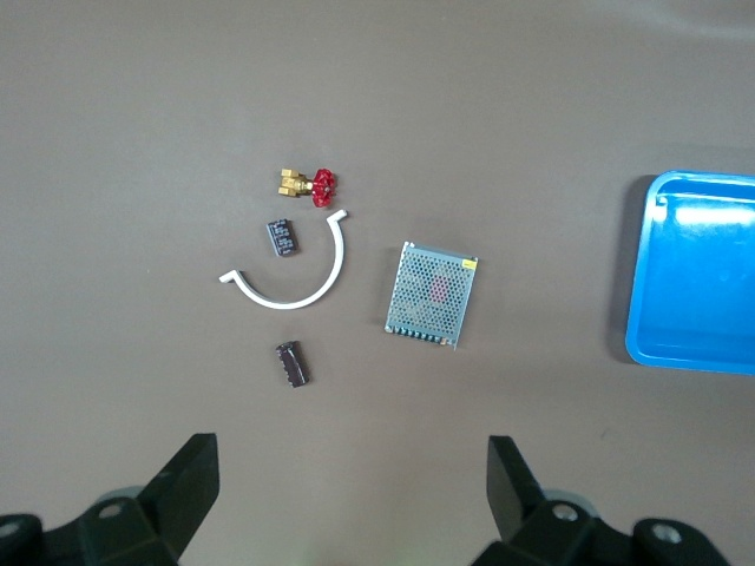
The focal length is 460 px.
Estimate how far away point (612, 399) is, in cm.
65.8
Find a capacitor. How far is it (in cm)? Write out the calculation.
Location: (293, 363)
Opposite edges: (285, 342), (302, 385)
Apparent span = √((302 − 285)² + (385 − 342)²) = 46 px
Real span ≈ 6.6 cm
Distance = focal length × real span ÷ apparent span = 460 × 6.6 ÷ 46 = 66.0 cm
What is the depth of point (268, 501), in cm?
68.9
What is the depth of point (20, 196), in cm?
65.2
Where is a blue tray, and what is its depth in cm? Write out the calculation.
Location: (696, 271)
Opposite edges: (689, 368), (705, 173)
Apparent span = √((705 − 689)² + (368 − 173)²) = 196 px
Real span ≈ 26.1 cm
Distance = focal length × real span ÷ apparent span = 460 × 26.1 ÷ 196 = 61.3 cm
